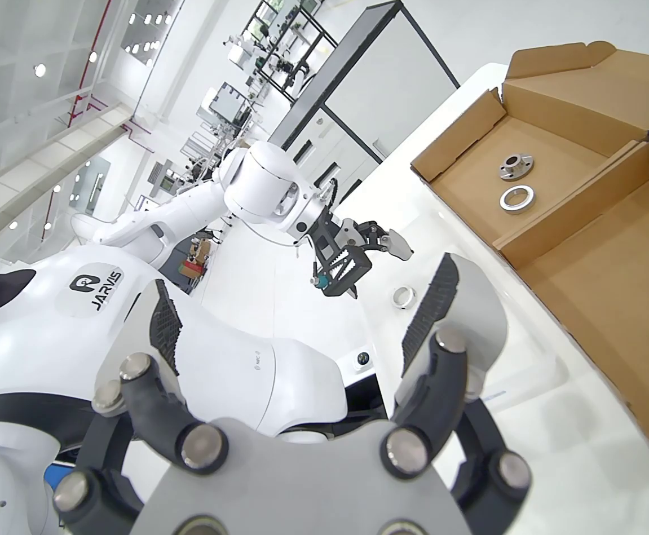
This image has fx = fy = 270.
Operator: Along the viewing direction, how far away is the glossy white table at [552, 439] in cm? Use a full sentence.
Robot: Measured from the camera, the glossy white table at [552, 439] is 30.1 centimetres away.
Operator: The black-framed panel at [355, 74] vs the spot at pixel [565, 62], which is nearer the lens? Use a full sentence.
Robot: Comparing the black-framed panel at [355, 74] with the spot at pixel [565, 62], the nearer to the camera is the spot at pixel [565, 62].
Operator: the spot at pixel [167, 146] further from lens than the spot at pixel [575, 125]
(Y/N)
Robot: Y
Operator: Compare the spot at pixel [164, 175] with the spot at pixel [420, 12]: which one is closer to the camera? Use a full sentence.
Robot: Between the spot at pixel [164, 175] and the spot at pixel [420, 12], the one more in the foreground is the spot at pixel [420, 12].
